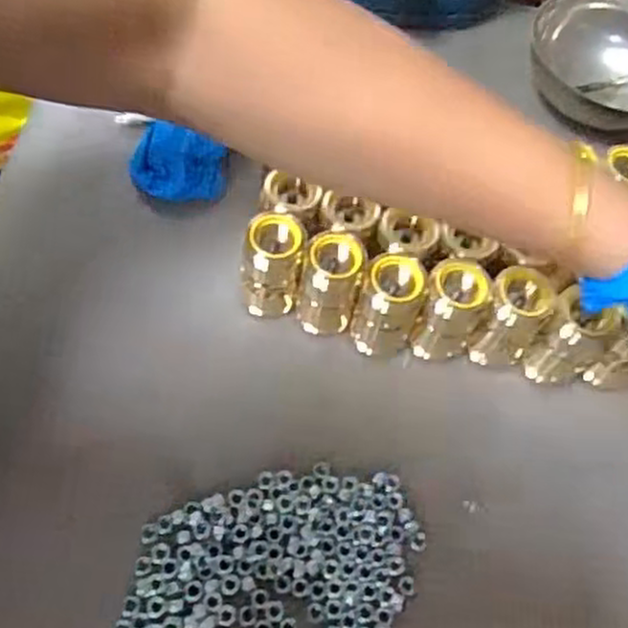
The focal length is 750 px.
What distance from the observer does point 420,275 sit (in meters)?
0.384

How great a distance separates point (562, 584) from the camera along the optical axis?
0.360m

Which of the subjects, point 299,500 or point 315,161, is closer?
point 315,161

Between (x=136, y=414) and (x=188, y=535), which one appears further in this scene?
(x=136, y=414)

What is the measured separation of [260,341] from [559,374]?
0.160 meters

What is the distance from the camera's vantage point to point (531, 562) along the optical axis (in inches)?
14.33

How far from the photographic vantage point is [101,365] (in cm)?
41.3

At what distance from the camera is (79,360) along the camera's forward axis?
41.3 cm

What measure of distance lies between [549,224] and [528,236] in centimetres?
1.2

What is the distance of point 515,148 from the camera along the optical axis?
10.99 inches

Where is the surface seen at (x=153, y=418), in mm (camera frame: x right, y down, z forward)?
(-84, 53, 408)

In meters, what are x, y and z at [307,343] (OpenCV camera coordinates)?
(-0.003, 0.014, 0.416)

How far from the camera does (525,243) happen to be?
0.306m

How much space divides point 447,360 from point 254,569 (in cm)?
14.2

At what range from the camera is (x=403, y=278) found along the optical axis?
388 millimetres

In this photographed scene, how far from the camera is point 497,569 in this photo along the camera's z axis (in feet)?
1.189

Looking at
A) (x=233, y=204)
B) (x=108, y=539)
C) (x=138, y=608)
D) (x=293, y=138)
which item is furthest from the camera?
(x=233, y=204)

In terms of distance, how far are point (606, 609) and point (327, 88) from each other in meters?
0.262

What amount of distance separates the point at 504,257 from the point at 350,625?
186 millimetres

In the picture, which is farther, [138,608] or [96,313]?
[96,313]

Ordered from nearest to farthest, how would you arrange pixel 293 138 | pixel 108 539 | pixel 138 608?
pixel 293 138 → pixel 138 608 → pixel 108 539

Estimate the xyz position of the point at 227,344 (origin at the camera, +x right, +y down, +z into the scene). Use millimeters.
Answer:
(-47, 15, 418)

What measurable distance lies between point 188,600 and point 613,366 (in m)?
0.233
